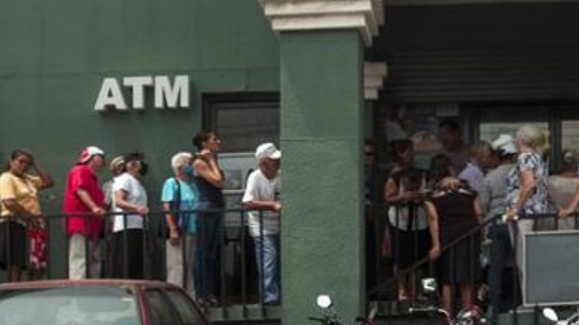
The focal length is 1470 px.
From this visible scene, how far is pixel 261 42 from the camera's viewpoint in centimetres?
1480

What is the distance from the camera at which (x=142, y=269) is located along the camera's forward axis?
13.0 meters

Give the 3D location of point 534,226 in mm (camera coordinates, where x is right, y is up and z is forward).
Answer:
(1981, -514, 12050)

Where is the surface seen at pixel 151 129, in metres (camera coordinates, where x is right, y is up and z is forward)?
(-1.39, 0.33, 14.82)

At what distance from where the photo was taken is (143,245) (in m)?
12.9

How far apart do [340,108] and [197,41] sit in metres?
4.07

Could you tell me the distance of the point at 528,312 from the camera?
459 inches

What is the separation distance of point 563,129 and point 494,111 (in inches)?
29.7

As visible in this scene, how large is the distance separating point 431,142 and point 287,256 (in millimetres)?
4924

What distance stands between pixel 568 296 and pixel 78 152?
18.1 feet

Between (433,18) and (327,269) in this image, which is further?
(433,18)

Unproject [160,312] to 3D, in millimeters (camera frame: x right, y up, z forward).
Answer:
(-880, -1023, 9994)

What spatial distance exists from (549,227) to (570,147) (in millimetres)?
3675

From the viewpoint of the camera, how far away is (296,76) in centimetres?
1111

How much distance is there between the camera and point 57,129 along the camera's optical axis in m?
14.8

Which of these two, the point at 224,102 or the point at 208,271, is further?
the point at 224,102

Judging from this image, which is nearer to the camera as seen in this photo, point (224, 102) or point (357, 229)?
point (357, 229)

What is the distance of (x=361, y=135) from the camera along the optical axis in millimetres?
11152

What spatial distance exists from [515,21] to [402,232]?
3598mm

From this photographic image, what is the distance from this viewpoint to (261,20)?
14796 millimetres

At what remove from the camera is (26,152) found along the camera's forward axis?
1412 cm
